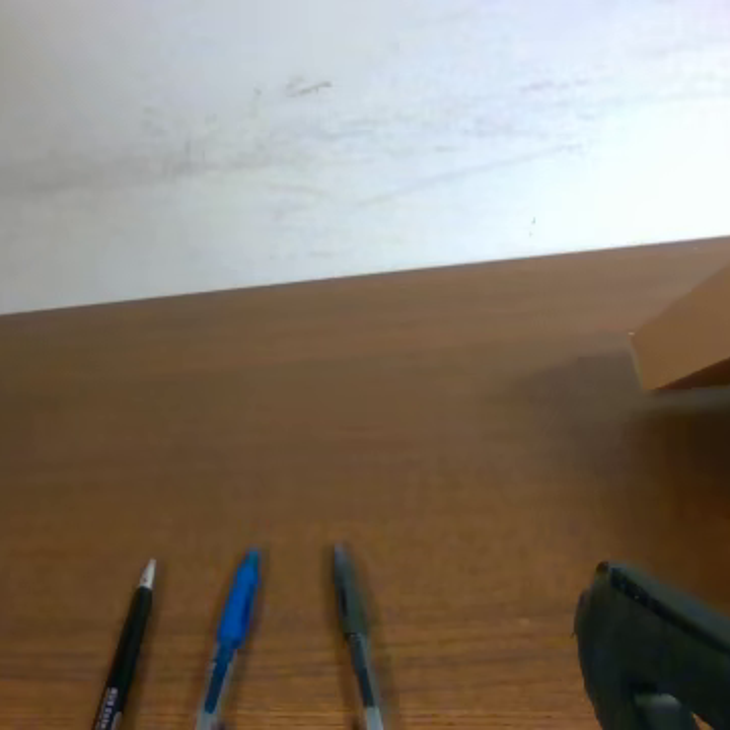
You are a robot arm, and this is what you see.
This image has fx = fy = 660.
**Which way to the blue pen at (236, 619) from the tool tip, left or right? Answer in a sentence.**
Relative to my fingers, the blue pen at (236, 619) is on my left.

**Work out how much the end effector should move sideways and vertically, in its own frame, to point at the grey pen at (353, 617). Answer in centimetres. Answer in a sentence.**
To line the gripper up with the grey pen at (353, 617) in its own frame, it should move 3.5 cm to the right and 14.6 cm down.

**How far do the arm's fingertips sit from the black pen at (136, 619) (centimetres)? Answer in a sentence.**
The black pen at (136, 619) is located 22.8 cm from the end effector's fingertips.

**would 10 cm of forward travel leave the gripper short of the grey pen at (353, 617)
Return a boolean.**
True

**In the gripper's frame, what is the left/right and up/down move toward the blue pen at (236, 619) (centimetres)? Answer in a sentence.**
In the end effector's frame, pointing the fingers straight at the blue pen at (236, 619) calls for a shift of 1.5 cm to the left and 15.3 cm down.

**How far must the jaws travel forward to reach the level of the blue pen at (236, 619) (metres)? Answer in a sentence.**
Along the gripper's pointing direction, the blue pen at (236, 619) lies ahead of the fingertips by 0.138 m.

